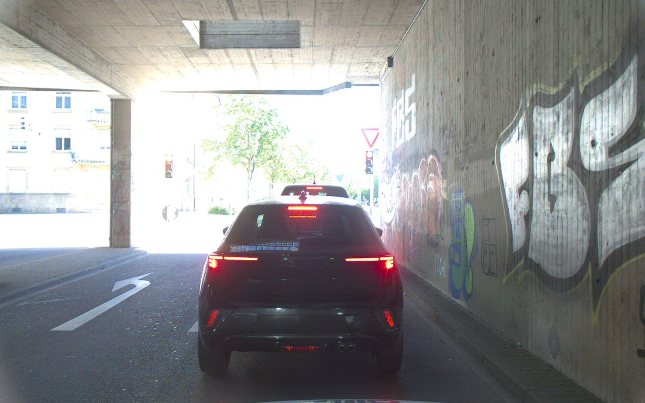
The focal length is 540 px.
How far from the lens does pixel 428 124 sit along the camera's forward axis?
9841 millimetres

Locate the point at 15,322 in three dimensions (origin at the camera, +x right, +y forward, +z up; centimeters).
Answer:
(-378, 658, -144)

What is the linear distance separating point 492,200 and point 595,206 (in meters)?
2.24

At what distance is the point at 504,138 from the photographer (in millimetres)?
6128

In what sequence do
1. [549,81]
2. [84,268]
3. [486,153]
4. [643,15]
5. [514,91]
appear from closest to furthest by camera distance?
[643,15], [549,81], [514,91], [486,153], [84,268]

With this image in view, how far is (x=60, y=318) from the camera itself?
22.6 ft

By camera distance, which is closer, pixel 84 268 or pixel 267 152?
pixel 84 268

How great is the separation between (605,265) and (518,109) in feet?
7.13

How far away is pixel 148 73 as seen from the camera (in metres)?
14.9

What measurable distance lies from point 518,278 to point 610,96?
2.29m

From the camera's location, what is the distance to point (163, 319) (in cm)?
688

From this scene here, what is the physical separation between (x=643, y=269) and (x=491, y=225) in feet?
9.70

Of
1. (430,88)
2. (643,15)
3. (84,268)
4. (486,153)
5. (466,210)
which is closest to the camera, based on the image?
(643,15)

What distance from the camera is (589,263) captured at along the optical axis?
4.26 m

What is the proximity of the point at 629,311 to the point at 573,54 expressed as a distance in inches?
80.5

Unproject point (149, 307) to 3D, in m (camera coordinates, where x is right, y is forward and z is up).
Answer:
(-2.47, 7.52, -1.45)

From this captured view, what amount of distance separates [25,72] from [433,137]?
1166 cm

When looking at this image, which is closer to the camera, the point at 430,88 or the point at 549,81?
the point at 549,81

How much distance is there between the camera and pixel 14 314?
7024 millimetres

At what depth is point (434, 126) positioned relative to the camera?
9322 millimetres

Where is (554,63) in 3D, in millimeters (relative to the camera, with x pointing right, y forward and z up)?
(2049, 4910, 1162)

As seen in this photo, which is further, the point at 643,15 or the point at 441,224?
the point at 441,224

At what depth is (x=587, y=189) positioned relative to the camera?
14.2ft
